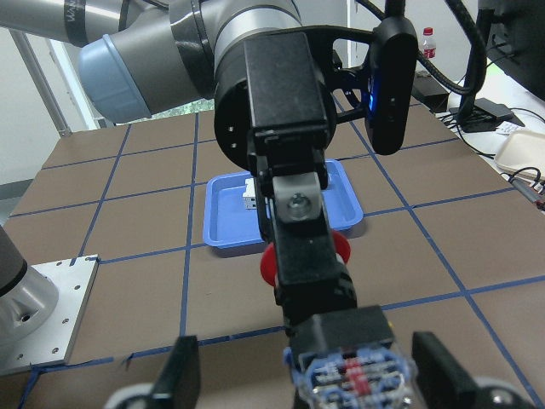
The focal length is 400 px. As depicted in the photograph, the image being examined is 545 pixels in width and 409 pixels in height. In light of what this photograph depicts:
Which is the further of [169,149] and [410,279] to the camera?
[169,149]

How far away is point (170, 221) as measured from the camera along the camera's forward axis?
921 mm

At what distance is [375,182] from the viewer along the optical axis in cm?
93.6

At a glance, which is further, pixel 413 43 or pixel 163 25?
pixel 163 25

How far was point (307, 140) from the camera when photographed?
0.606ft

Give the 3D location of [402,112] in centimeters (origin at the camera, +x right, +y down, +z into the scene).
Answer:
(8.5, -6.1, 26.3)

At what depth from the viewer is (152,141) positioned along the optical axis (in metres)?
1.269

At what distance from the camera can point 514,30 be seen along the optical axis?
42.49 inches

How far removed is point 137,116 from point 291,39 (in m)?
0.184

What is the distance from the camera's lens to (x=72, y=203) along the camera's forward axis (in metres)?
1.043

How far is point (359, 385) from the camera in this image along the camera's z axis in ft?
0.433

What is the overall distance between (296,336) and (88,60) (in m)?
0.285

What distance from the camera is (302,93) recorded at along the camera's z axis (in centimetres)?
19.5

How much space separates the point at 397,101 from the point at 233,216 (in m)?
0.672

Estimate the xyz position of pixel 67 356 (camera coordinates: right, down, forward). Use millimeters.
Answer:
(-343, 253, 656)

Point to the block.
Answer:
(249, 194)

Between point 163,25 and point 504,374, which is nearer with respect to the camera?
point 163,25

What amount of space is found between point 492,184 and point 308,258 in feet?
2.789
